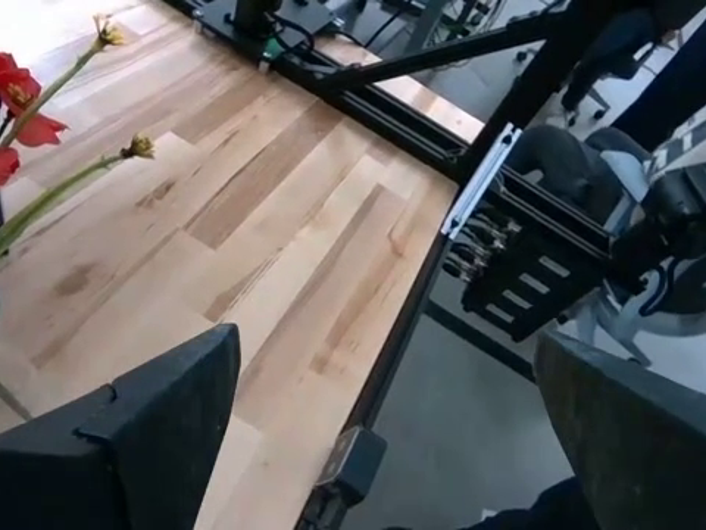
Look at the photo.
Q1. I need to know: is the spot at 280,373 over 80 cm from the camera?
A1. No

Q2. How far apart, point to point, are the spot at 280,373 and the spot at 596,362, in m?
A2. Approximately 0.347 m

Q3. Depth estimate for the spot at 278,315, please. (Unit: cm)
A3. Approximately 44.0 cm

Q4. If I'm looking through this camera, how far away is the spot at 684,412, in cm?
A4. Approximately 6.8 cm

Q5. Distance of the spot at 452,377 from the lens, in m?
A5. Approximately 1.562 m

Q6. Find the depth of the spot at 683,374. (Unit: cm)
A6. Approximately 194.9 cm

